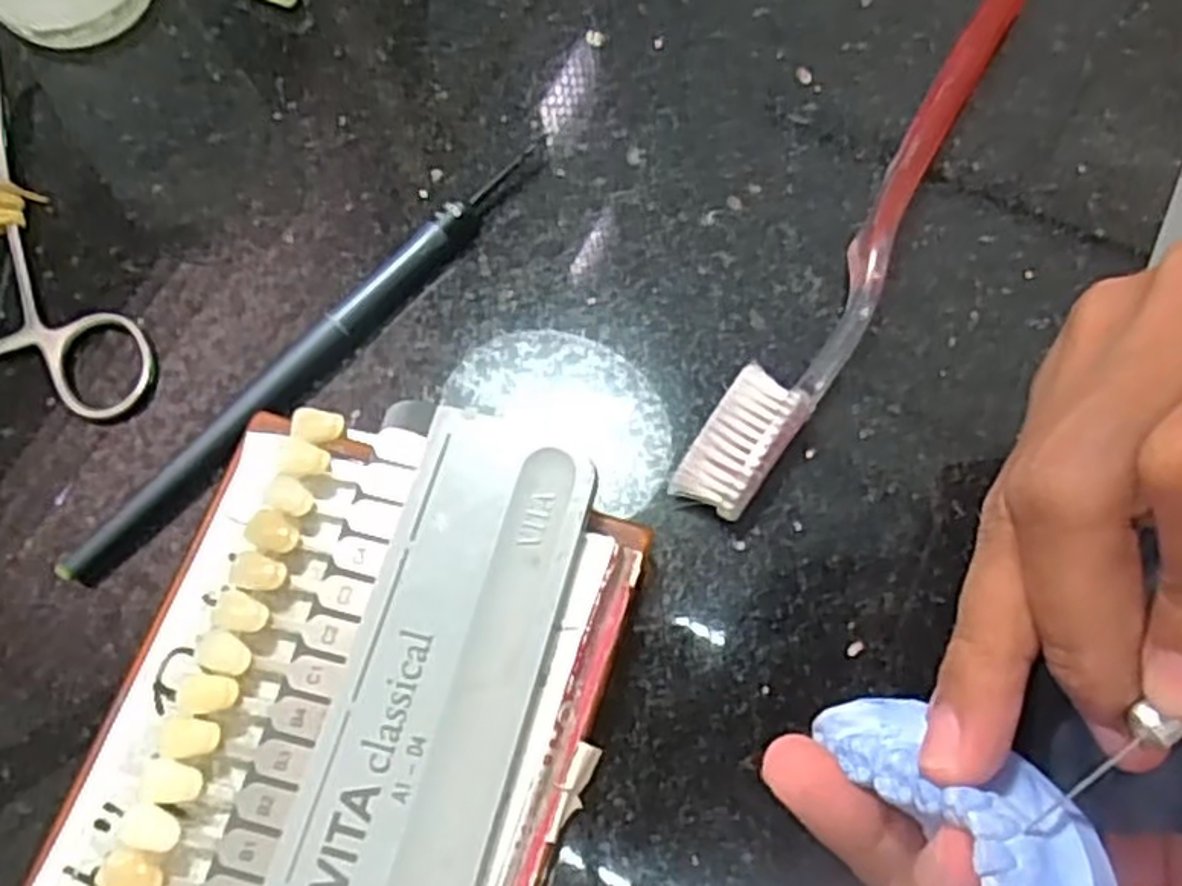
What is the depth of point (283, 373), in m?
0.232
